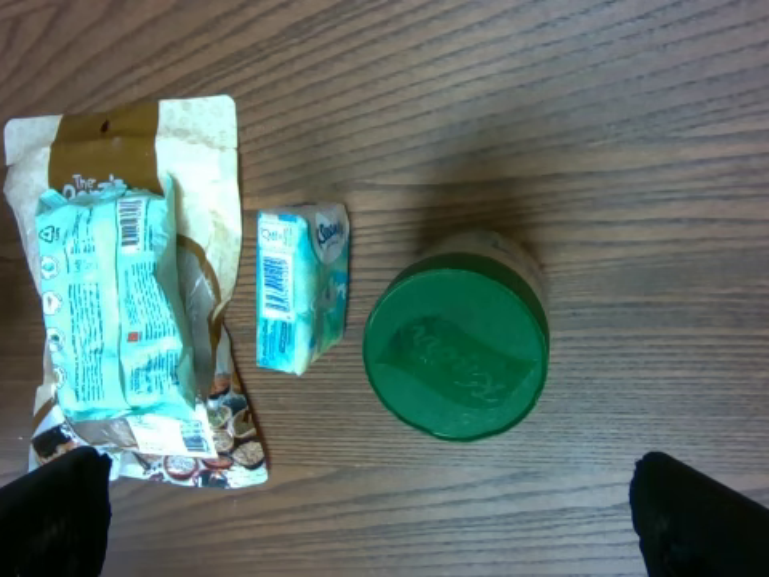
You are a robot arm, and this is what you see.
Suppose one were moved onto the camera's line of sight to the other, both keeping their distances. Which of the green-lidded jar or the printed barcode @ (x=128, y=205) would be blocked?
the printed barcode
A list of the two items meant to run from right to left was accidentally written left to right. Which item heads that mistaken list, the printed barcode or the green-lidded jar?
the printed barcode
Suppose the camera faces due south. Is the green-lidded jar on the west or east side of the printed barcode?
west
